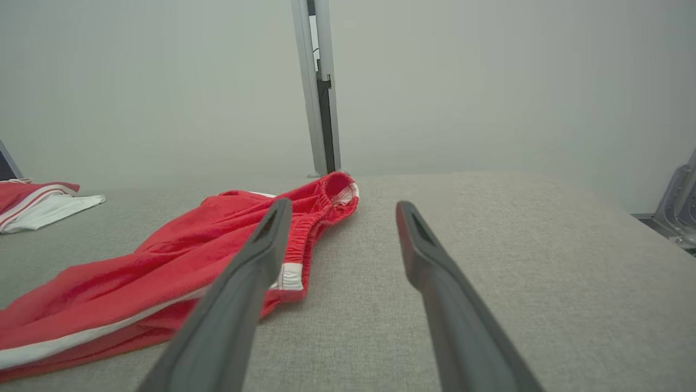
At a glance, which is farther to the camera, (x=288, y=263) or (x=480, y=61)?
(x=480, y=61)

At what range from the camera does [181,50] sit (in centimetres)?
63.1

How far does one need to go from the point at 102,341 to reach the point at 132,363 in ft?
0.089

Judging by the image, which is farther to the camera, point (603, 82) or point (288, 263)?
point (603, 82)

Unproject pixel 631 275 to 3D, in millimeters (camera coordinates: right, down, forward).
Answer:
(248, 72, 220)

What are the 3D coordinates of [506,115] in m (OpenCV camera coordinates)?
(0.398, -0.195, 0.657)

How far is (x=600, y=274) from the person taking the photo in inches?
8.80

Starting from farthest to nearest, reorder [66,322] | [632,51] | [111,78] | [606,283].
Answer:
[111,78], [632,51], [606,283], [66,322]

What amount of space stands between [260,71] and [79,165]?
665mm

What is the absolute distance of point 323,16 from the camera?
59.2 centimetres

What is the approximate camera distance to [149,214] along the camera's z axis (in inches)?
14.52

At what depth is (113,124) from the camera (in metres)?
0.721

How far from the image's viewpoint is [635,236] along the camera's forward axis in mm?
266

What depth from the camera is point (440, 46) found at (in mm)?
600

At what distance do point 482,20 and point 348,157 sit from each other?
437 mm

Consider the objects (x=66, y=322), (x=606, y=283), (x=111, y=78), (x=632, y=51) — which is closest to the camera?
(x=66, y=322)

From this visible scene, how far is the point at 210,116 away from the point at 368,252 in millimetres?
637

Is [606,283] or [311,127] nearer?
[606,283]

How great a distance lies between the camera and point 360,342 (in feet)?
0.615

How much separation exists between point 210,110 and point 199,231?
55.4 cm

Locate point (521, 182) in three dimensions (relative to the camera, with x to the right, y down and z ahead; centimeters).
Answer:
(25.8, -1.6, 39.0)

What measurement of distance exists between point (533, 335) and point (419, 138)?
0.578m

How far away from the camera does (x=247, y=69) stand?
645 mm
